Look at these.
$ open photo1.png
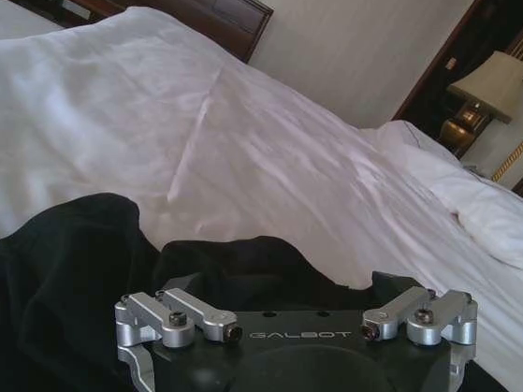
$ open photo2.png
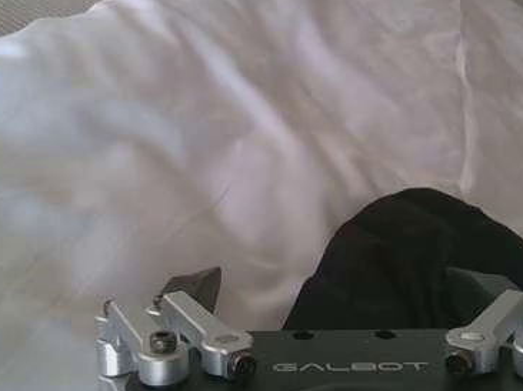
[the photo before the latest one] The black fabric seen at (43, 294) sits 161 mm from the camera.
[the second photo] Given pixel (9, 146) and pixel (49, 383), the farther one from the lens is pixel (9, 146).
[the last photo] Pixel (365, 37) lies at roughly 539 mm from the camera.
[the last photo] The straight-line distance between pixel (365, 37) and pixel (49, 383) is 458 mm.
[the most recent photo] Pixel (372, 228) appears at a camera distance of 251 mm.
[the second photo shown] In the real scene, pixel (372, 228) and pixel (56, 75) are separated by 169 mm, point to point.
